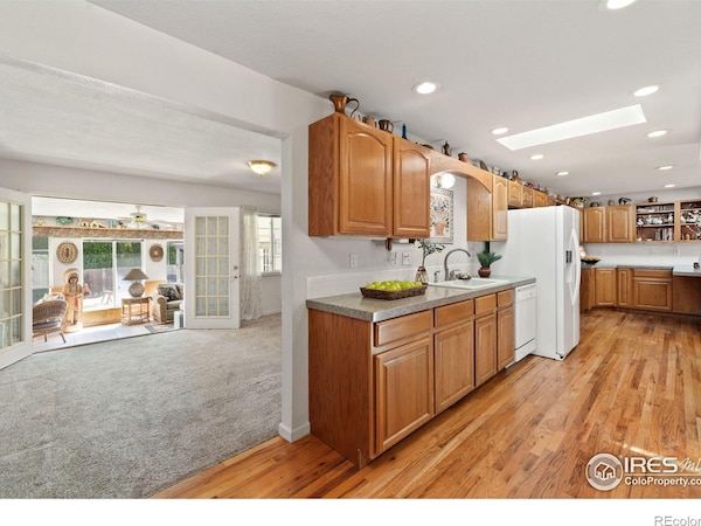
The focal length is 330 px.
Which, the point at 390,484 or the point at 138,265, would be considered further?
the point at 138,265

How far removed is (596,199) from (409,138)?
631 cm

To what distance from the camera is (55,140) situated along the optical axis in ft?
11.3

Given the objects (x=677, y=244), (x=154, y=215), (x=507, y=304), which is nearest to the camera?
(x=507, y=304)

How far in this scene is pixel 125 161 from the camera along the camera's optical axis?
4238 millimetres

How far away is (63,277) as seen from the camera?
790 centimetres

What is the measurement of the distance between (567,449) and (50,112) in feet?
15.1

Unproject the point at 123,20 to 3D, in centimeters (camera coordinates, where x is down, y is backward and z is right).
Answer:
(-115, -158, -108)

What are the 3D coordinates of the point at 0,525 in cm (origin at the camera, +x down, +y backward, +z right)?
(108, -138, -143)

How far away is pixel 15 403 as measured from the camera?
110 inches

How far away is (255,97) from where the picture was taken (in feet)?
6.75

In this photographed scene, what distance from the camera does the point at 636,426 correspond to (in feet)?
7.40

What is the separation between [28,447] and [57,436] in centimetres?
15

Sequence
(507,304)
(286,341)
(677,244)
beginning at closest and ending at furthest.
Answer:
(286,341) → (507,304) → (677,244)

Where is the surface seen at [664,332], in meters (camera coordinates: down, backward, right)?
(1.01, -4.72, 4.56)

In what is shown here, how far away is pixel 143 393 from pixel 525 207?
5099mm

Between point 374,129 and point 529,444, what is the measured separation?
2300 millimetres

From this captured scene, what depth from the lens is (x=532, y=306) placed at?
144 inches

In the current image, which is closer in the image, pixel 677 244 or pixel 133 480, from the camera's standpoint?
pixel 133 480

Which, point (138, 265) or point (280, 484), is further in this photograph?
point (138, 265)

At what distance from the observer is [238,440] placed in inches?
86.6

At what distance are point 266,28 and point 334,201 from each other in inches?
37.5

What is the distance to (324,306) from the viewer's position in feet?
6.98
